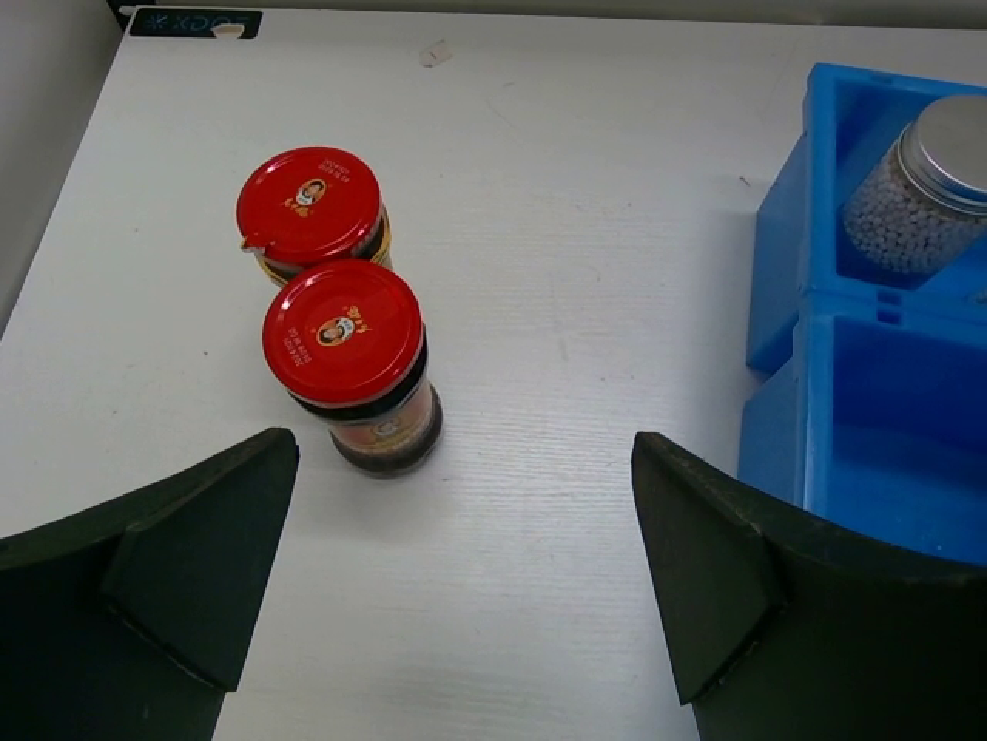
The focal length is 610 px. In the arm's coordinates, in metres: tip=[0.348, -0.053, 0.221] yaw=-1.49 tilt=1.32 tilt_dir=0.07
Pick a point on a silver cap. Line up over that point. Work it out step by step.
Silver cap: at (944, 147)
Spot straight below the gripper: (465, 565)
Offset right in the picture ≈ 0.204 m
Offset up in the picture ≈ 0.151 m
Picture right, in the arm's axes = (cos(yaw), sin(yaw)) = (cos(-1.49), sin(-1.49)) = (0.081, -0.997)
Picture up, in the arm's axes = (-sin(yaw), cos(yaw)) = (0.997, 0.081)
Move = offset right × picture right + offset up × picture up = 0.204 × (0.081, -0.997) + 0.151 × (0.997, 0.081) = (0.167, -0.191) m
Goal = tip + move = (0.348, -0.053) + (0.167, -0.191) = (0.515, -0.244) m
Distance to move = √(0.167² + (-0.191)²) = 0.254 m
Already lined up (within 0.02 m)? 0.254 ≥ 0.02, so no
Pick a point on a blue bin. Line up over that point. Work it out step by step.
Blue bin: at (858, 108)
Spot straight below the gripper: (465, 565)
Offset right in the picture ≈ 0.221 m
Offset up in the picture ≈ 0.236 m
Picture right, in the arm's axes = (cos(yaw), sin(yaw)) = (cos(-1.49), sin(-1.49)) = (0.081, -0.997)
Picture up, in the arm's axes = (-sin(yaw), cos(yaw)) = (0.997, 0.081)
Move = offset right × picture right + offset up × picture up = 0.221 × (0.081, -0.997) + 0.236 × (0.997, 0.081) = (0.253, -0.201) m
Goal = tip + move = (0.348, -0.053) + (0.253, -0.201) = (0.601, -0.254) m
Distance to move = √(0.253² + (-0.201)²) = 0.323 m
Already lined up (within 0.02 m)? 0.323 ≥ 0.02, so no
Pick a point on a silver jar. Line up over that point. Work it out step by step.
Silver jar: at (916, 212)
Spot straight below the gripper: (465, 565)
Offset right in the picture ≈ 0.203 m
Offset up in the picture ≈ 0.135 m
Picture right, in the arm's axes = (cos(yaw), sin(yaw)) = (cos(-1.49), sin(-1.49)) = (0.081, -0.997)
Picture up, in the arm's axes = (-sin(yaw), cos(yaw)) = (0.997, 0.081)
Move = offset right × picture right + offset up × picture up = 0.203 × (0.081, -0.997) + 0.135 × (0.997, 0.081) = (0.151, -0.191) m
Goal = tip + move = (0.348, -0.053) + (0.151, -0.191) = (0.499, -0.244) m
Distance to move = √(0.151² + (-0.191)²) = 0.243 m
Already lined up (within 0.02 m)? 0.243 ≥ 0.02, so no
